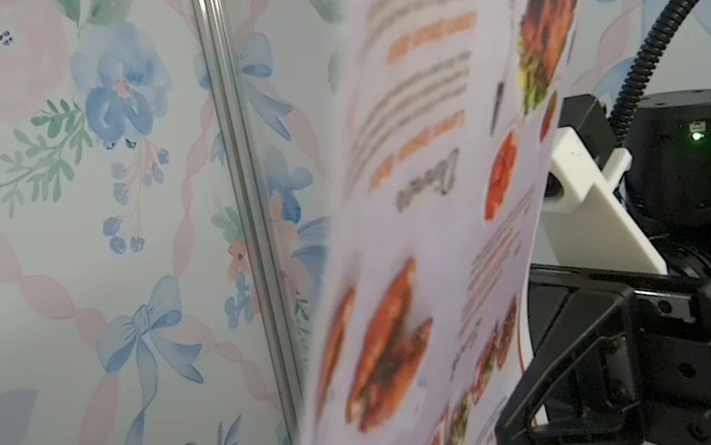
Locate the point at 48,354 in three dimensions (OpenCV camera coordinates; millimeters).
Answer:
(-311, 124, 574)

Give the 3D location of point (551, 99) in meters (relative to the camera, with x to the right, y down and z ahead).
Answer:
(0.046, -0.028, 0.140)

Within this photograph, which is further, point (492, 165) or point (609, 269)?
point (609, 269)

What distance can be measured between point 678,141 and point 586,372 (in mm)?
129

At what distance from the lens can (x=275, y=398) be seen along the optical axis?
0.941 m

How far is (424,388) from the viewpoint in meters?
0.118

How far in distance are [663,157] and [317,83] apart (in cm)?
54.9

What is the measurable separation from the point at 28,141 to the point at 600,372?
540 millimetres

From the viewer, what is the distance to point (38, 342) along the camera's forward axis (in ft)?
1.851

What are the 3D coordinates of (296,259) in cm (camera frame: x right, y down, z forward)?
(-9.7, 5.1, 90.7)

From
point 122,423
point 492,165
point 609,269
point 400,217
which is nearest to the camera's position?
point 400,217

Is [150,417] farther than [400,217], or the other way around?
[150,417]

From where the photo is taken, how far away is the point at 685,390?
0.272 metres

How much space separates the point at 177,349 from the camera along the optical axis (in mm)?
743

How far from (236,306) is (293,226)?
14.0 cm

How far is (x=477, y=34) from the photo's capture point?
0.090 metres

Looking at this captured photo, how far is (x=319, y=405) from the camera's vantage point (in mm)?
81

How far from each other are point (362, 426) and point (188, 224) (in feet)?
2.348

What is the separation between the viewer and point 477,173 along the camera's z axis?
109mm

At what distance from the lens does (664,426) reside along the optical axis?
0.274 meters

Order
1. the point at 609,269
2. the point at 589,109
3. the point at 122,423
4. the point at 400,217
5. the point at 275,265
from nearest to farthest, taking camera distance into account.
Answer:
1. the point at 400,217
2. the point at 589,109
3. the point at 609,269
4. the point at 122,423
5. the point at 275,265
